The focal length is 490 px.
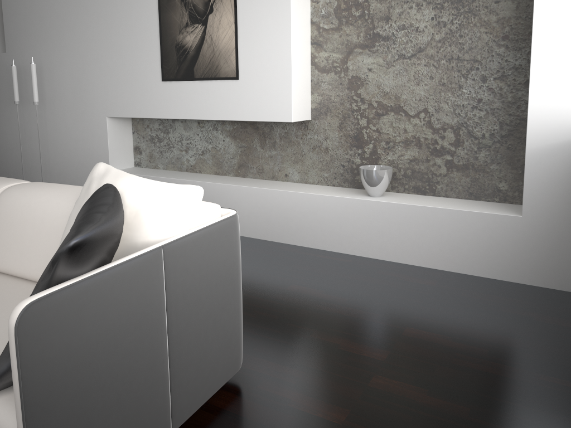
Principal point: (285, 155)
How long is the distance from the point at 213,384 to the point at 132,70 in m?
2.97

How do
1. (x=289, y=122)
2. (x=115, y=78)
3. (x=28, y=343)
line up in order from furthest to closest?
(x=115, y=78) > (x=289, y=122) > (x=28, y=343)

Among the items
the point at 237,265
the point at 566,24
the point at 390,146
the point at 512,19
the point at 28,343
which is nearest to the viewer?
the point at 28,343

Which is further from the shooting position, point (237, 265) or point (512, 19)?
point (512, 19)

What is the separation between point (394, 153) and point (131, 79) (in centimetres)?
224

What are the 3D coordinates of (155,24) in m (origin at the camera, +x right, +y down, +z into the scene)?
(-1.02, -1.03, 3.87)

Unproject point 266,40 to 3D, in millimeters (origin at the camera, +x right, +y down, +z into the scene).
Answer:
(-129, -791, 3383)

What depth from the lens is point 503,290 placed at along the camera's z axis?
267 centimetres

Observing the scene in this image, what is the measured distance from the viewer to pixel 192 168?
4238 mm

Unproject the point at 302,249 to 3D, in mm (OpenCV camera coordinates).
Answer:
(117, 652, 3375)

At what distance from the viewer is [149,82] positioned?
398 cm

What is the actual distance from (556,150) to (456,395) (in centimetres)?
146

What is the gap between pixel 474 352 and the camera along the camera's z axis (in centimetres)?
206

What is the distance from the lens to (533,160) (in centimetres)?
265

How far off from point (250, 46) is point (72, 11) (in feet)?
6.28

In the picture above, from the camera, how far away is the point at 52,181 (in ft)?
15.7

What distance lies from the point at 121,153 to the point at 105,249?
10.9 ft

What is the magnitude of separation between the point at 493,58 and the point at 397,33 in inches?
24.4

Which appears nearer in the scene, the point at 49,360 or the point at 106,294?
the point at 49,360

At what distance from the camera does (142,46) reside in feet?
13.0

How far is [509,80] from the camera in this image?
291 centimetres

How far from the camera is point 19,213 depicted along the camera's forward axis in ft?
6.56
